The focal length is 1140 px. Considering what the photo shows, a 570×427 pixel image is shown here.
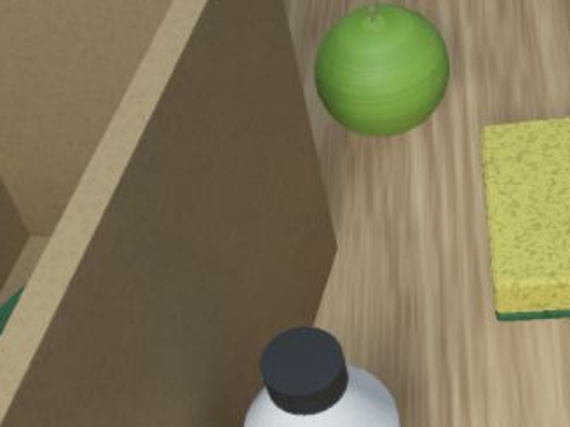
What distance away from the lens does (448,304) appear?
585 mm

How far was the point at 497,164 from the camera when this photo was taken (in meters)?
0.604

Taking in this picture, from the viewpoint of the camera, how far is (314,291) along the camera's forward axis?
1.927 feet

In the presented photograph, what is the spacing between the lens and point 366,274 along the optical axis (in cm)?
60.8

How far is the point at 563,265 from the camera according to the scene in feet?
1.807

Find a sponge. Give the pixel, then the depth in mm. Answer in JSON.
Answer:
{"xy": [565, 220], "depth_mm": 570}
